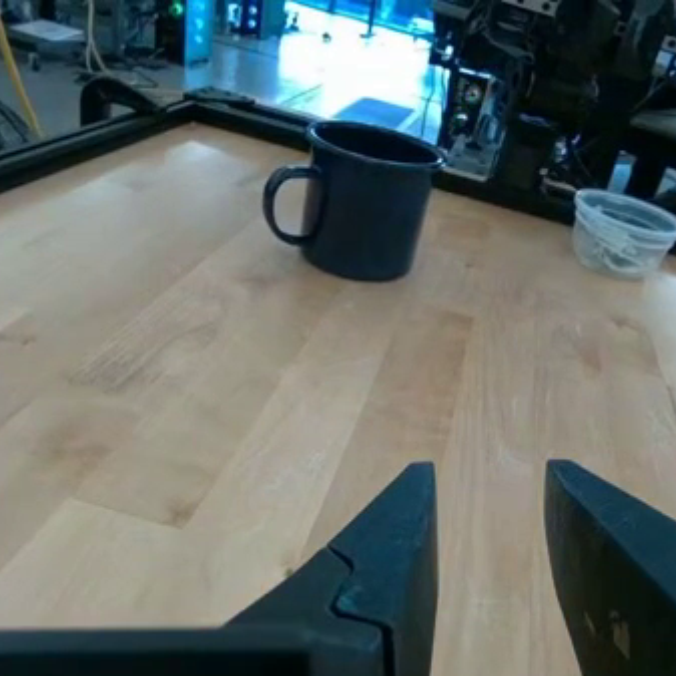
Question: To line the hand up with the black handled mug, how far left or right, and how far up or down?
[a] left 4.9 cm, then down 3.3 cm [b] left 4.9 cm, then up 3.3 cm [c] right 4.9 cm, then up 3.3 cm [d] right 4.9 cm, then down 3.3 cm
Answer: [b] left 4.9 cm, then up 3.3 cm

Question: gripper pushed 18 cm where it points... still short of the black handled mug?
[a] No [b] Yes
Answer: [b] Yes

